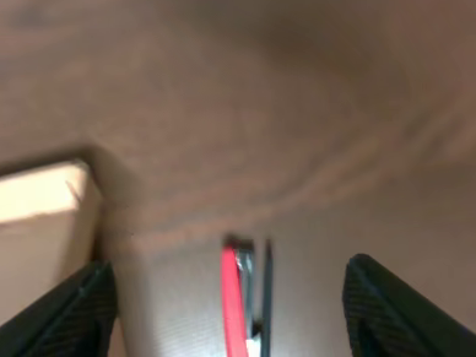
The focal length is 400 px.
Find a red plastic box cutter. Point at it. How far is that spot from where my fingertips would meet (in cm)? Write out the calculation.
Where the fingertips would meet: at (227, 290), depth ≈ 9.5 cm
Red plastic box cutter: at (247, 330), depth ≈ 32.0 cm
Forward = object depth − fingertip depth = 32.0 − 9.5 = 22.5 cm
Right of the fingertips ≈ 1.6 cm
Down from the fingertips ≈ 11.6 cm
Distance = √(forward² + right² + down²) = √(22.5² + 1.6² + 11.6²) = 25.4 cm
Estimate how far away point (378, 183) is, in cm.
33.1
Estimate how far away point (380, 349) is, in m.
0.077
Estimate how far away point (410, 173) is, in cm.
33.1
